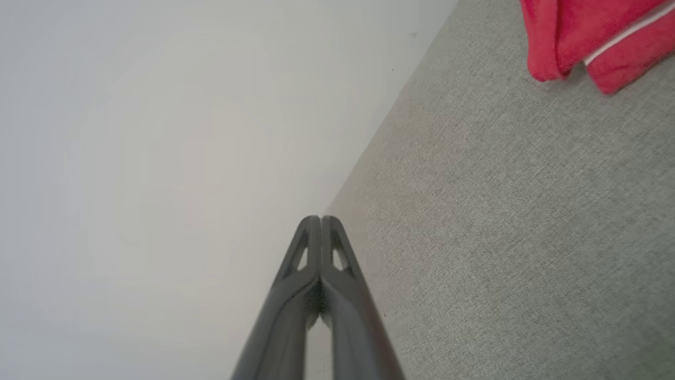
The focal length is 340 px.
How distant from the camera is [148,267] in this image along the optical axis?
1.886 ft

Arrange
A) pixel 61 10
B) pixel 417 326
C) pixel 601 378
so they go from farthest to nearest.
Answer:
pixel 61 10, pixel 417 326, pixel 601 378

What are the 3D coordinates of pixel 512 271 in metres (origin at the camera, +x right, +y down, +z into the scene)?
(0.091, 0.042, 0.187)

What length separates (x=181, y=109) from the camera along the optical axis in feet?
1.68

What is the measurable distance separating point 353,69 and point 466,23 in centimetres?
26.2

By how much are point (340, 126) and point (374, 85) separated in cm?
8.6

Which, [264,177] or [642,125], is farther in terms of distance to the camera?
[264,177]

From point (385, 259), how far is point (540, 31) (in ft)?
0.63

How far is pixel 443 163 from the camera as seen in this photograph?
0.26 meters

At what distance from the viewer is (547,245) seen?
0.17 metres

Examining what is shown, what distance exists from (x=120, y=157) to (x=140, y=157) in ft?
0.10

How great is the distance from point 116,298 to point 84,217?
0.15 meters

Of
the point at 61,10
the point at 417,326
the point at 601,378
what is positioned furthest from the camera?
the point at 61,10

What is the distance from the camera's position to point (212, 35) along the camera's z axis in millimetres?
489

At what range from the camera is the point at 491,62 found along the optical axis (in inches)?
9.75

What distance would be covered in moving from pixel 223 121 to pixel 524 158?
1.475ft

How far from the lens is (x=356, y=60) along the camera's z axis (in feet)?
1.76

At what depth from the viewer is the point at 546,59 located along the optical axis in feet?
0.55

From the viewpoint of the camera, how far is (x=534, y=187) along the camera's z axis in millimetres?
187

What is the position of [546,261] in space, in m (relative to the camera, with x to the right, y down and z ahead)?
(0.100, 0.034, 0.172)

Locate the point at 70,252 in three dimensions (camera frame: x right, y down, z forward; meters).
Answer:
(-0.455, 0.107, 0.555)

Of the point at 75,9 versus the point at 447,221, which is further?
the point at 75,9

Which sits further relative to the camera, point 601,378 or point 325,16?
point 325,16
